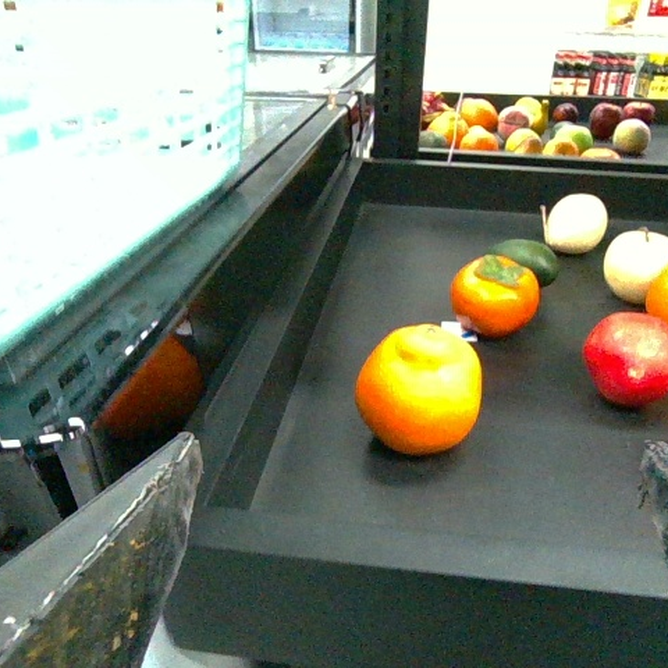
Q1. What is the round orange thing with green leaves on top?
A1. It looks like a persimmon.

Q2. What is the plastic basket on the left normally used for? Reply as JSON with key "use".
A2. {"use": "holding and carrying items"}

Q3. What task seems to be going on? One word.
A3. Picking

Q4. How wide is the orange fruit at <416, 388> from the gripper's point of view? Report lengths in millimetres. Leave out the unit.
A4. 93

